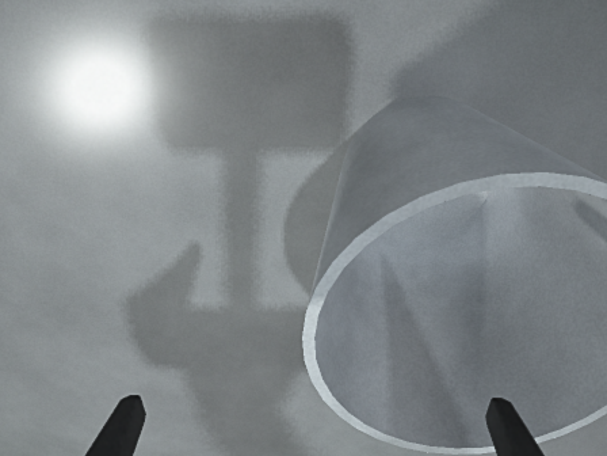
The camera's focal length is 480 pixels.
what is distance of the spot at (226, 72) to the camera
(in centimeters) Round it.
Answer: I'd estimate 18 cm.
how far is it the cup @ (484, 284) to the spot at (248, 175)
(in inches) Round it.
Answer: They're about 4 in apart.
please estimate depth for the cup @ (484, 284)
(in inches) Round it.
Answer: 7 in, roughly.
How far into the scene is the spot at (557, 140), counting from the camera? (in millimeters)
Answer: Around 189 mm.
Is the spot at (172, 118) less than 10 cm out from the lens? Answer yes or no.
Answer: no
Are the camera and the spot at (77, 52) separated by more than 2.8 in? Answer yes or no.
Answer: yes
